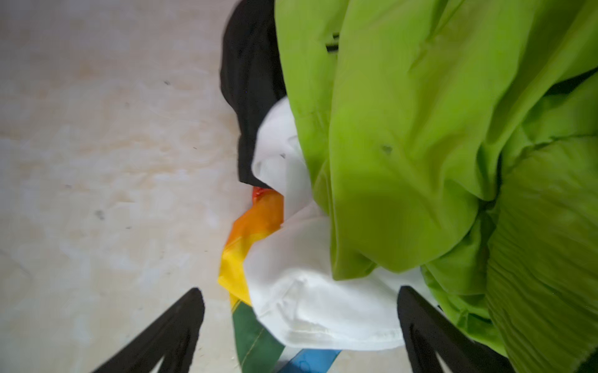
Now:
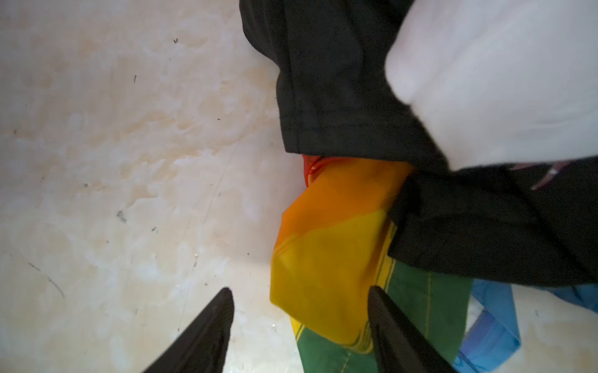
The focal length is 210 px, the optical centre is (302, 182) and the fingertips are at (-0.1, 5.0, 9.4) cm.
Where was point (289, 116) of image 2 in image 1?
[243, 160]
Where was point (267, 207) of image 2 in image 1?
[224, 217]
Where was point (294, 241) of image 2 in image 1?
[239, 241]
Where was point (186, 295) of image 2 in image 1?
[150, 282]
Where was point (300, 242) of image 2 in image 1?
[243, 242]
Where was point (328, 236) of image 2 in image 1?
[262, 240]
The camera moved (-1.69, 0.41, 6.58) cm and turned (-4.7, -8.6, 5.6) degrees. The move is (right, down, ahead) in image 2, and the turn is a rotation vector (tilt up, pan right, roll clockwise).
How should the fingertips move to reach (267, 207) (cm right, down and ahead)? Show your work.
Same point in image 1: (224, 217)
Lens distortion: small
With the camera's turn undone = (224, 217) rotated by (4.7, 8.6, -5.6) degrees = (262, 204)
Disparity in x = 262 - 267 = -5 px, too small to triangulate
Depth by eye ≈ 15.1 cm
Right of the camera = (x - centre x) × depth / focal length = (267 - 302) × 15.1 / 210 = -2.5 cm
Down from the camera = (y - centre y) × depth / focal length = (207 - 182) × 15.1 / 210 = 1.8 cm
Offset = (right, down, depth) - fingertips = (-2.5, 1.8, 15.1) - (-0.1, 5.0, 9.4) = (-2.4, -3.2, 5.7) cm
Would closing now pinch that exact spot? no
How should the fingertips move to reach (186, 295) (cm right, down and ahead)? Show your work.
Same point in image 1: (150, 282)
Lens distortion: small
With the camera's turn undone = (150, 282) rotated by (4.7, 8.6, -5.6) degrees = (206, 265)
Disparity in y = 265 - 295 = -30 px
Pixels from centre = 265 - 182 = 83 px
Depth = (focal length × move down - pixels from centre × move ahead) / disparity = (210 × 0.41 - 83 × 6.58) / (-30) = (86.1 - 546.14) / (-30) = -460.04 / (-30) = 15.3 cm
Right of the camera ≈ -8.5 cm
Down from the camera ≈ 7.8 cm
Offset = (right, down, depth) - fingertips = (-8.5, 7.8, 15.3) - (-0.1, 5.0, 9.4) = (-8.4, 2.8, 5.9) cm
Would closing now pinch that exact spot? no
